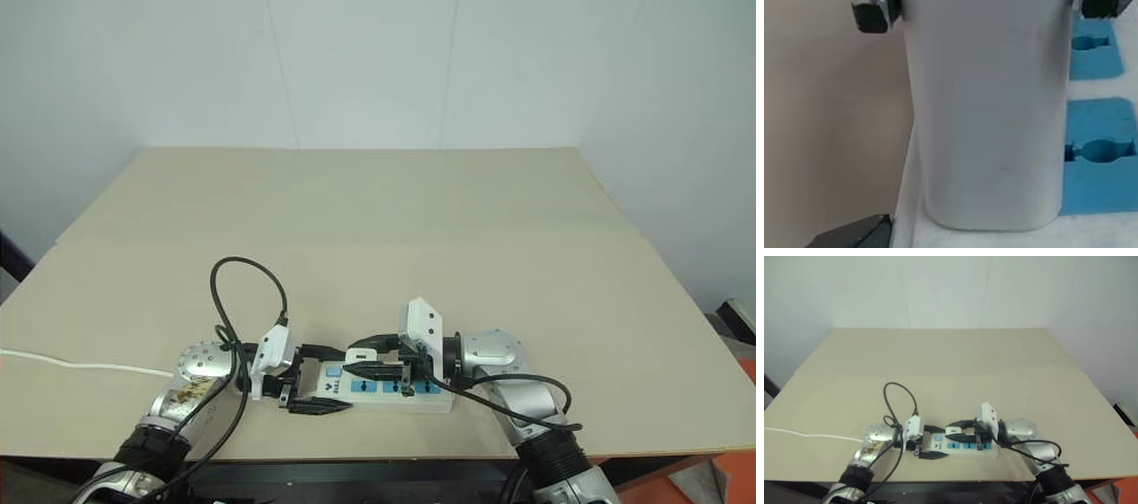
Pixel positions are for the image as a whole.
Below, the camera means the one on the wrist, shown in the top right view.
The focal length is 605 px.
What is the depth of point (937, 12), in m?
0.068
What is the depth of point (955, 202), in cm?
9.1
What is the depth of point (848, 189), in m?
0.154
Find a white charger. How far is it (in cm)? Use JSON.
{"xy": [984, 72], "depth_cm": 7.3}
